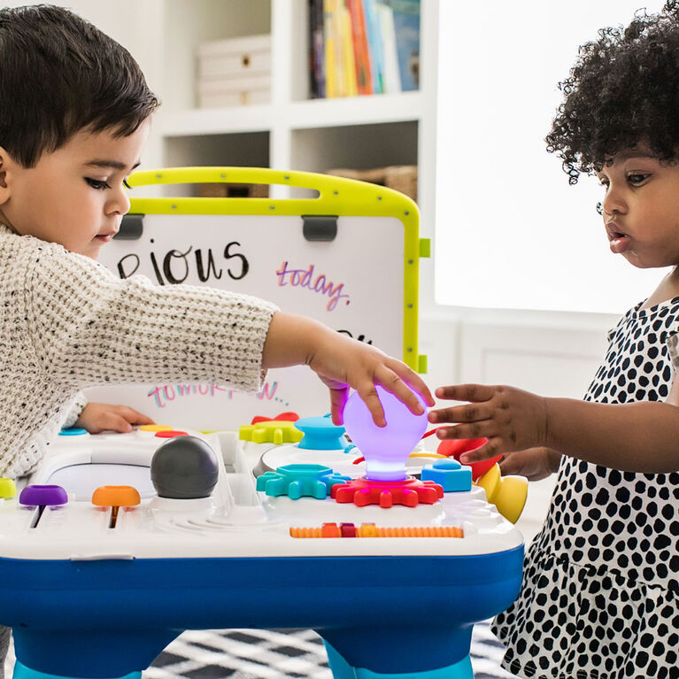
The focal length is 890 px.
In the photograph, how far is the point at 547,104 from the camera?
2.08 meters

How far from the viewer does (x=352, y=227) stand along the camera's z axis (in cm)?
114

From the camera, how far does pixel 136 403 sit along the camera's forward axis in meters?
1.14

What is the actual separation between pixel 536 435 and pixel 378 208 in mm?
522

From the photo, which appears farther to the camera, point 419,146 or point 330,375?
point 419,146

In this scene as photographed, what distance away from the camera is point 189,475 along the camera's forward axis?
612 millimetres

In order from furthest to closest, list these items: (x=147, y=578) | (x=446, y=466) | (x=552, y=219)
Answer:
(x=552, y=219) > (x=446, y=466) > (x=147, y=578)

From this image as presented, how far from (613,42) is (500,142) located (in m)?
1.19

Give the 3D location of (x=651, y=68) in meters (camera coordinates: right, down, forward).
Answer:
(0.31, -0.27, 0.90)

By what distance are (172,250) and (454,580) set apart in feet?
2.37

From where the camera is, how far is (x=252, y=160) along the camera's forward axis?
259 centimetres

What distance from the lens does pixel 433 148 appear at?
207 cm

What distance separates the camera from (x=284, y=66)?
225cm

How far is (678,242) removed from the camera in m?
0.86

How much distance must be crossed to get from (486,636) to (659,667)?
63 centimetres

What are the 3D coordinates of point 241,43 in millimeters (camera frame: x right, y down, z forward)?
(-263, -792, 2396)

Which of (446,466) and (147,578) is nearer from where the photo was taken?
(147,578)

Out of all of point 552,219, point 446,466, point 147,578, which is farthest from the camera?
point 552,219

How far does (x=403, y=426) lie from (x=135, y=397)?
1.98 feet

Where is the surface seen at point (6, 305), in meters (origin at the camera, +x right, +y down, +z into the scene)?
(-0.24, -0.02, 0.63)

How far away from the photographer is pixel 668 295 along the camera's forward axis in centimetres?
90

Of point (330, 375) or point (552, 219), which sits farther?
point (552, 219)

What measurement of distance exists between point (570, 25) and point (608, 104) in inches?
49.3
